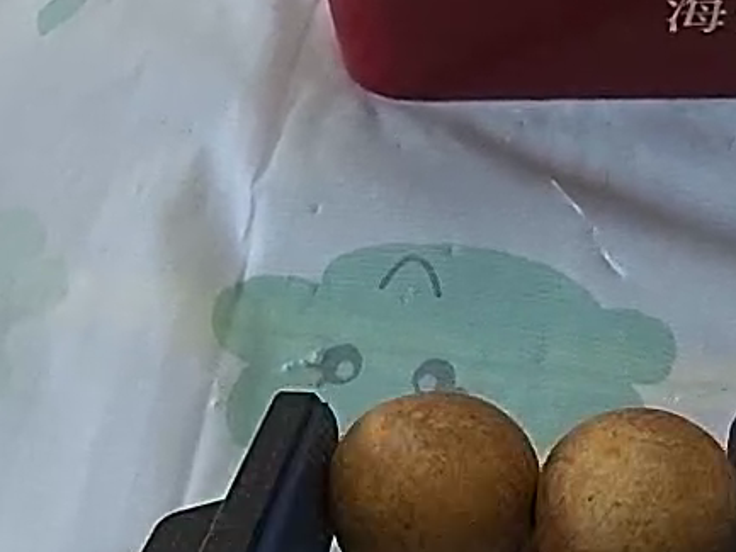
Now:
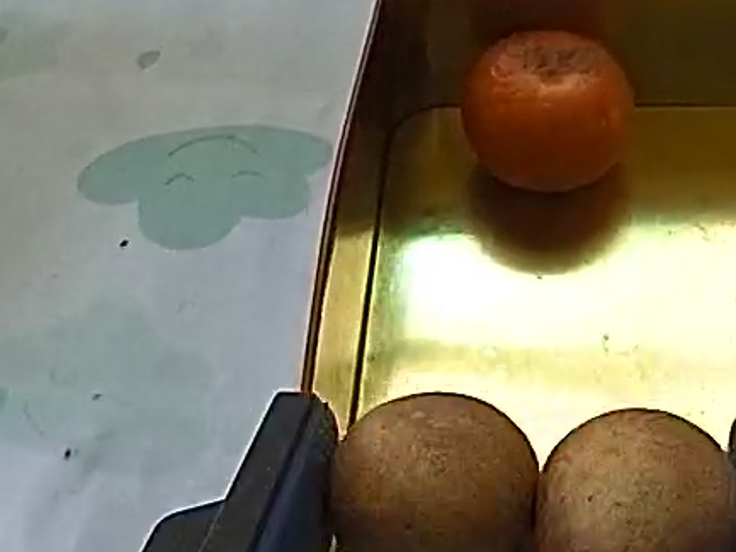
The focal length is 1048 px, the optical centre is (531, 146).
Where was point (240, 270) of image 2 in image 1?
out of view
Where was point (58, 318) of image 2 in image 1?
out of view
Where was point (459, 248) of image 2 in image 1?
out of view
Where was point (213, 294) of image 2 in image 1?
out of view
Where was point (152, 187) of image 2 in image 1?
out of view
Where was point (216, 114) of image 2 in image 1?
out of view
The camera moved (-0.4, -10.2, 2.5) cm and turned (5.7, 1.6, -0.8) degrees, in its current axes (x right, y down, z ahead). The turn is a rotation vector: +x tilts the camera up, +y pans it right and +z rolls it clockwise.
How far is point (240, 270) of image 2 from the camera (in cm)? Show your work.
Same point in image 1: out of view, so can't triangulate
Depth ≈ 24.7 cm
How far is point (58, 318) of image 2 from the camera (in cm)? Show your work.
Same point in image 1: out of view, so can't triangulate
Depth ≈ 23.5 cm
